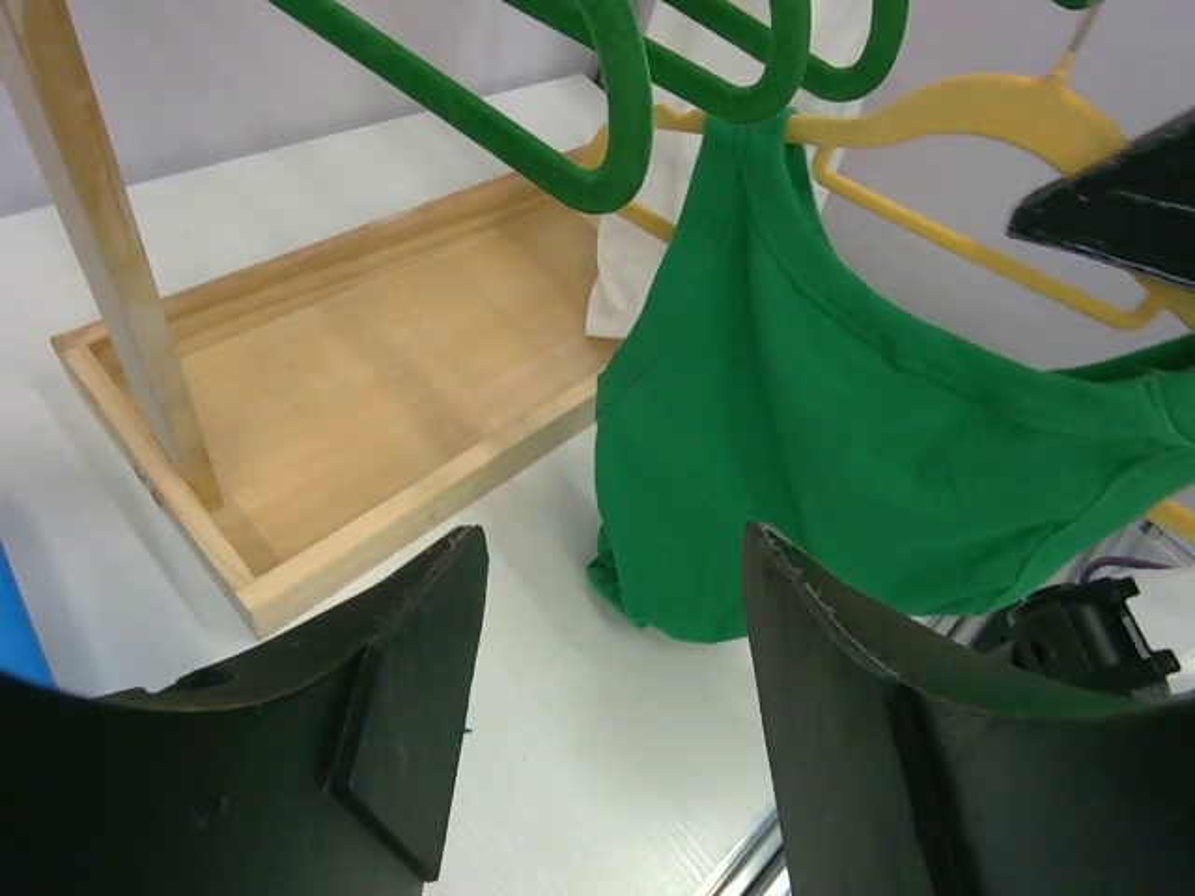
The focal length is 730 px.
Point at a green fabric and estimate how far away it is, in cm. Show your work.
Location: (940, 471)
Endpoints: (630, 334), (1104, 535)
Size in pixels = sqrt((1104 - 630)^2 + (535 - 334)^2) = 515 px
Real size ≈ 24.8 cm
Depth = focal length * real size / size in pixels = 730 * 24.8 / 515 = 35.2 cm
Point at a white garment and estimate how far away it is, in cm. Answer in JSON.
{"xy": [628, 252], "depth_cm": 63.8}
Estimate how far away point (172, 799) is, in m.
0.05
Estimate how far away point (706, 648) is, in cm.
52.2
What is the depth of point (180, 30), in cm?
56.8
